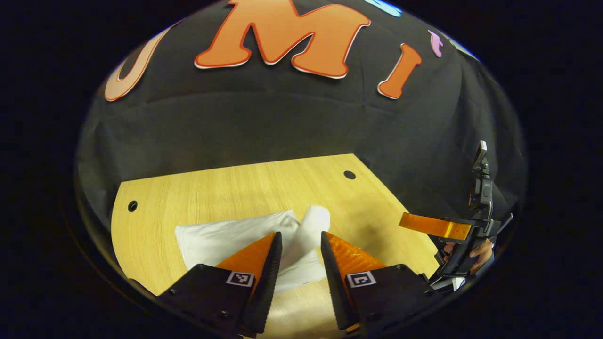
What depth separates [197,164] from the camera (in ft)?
1.250

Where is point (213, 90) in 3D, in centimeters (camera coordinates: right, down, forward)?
(-18.4, -19.4, 23.4)

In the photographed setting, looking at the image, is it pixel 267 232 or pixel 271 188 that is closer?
pixel 267 232

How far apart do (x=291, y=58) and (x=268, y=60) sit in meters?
0.046

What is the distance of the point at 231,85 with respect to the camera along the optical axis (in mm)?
237

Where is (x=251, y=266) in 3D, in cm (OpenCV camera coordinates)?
(-3.2, 7.1, 7.7)

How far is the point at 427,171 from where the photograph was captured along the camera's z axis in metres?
0.559

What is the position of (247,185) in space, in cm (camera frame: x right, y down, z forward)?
(-14.7, 4.3, 40.1)

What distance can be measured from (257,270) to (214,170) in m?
0.427

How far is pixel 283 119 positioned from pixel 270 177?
0.203 m

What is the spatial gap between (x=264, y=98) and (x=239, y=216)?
0.303m

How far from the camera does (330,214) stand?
38.0cm

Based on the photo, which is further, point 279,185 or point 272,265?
point 279,185

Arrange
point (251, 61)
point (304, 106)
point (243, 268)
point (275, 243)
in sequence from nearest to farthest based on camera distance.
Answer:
1. point (243, 268)
2. point (275, 243)
3. point (251, 61)
4. point (304, 106)

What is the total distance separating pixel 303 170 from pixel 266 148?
0.546 feet

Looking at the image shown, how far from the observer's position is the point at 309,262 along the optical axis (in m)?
0.237

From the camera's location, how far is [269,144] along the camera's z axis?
417 mm

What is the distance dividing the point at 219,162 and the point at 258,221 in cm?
23.8

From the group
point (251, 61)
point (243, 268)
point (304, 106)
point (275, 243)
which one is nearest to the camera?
point (243, 268)

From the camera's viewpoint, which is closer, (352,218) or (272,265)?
(272,265)

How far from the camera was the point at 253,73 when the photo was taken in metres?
0.227

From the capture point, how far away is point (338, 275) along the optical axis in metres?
0.069

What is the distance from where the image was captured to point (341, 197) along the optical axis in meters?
0.457
